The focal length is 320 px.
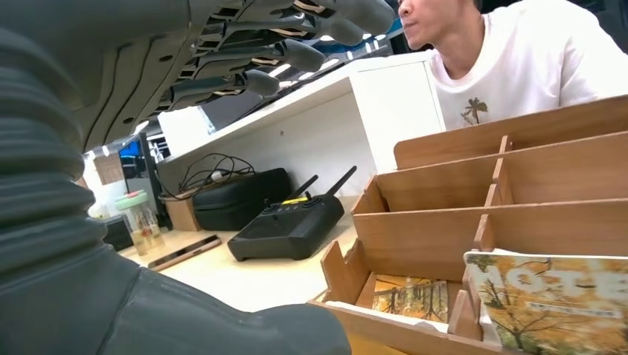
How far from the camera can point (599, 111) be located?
0.622 ft

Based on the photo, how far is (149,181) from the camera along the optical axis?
1.076 metres
